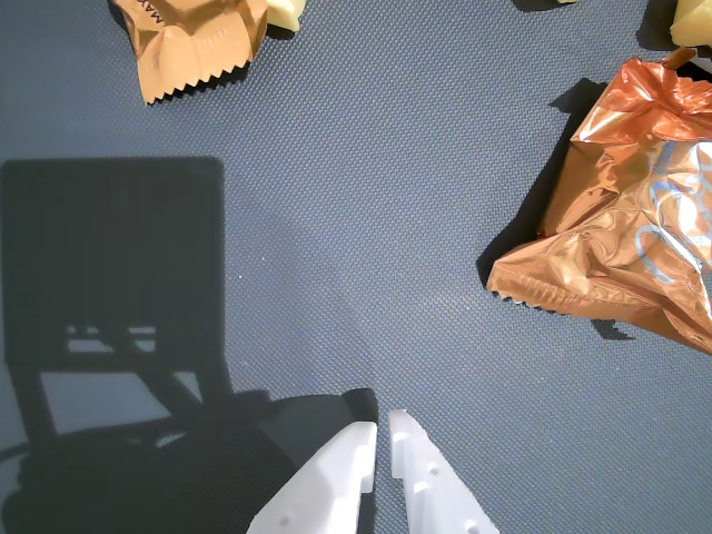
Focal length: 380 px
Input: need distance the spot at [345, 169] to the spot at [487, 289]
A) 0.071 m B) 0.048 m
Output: B
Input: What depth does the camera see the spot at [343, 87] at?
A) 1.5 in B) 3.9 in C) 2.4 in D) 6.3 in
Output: B
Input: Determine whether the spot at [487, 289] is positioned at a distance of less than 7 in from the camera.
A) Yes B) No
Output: A
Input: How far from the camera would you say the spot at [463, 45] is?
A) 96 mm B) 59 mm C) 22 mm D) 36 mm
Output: A
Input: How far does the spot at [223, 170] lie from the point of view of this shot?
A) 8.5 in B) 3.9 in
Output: B
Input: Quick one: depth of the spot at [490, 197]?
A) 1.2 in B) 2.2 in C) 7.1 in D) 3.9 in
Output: D
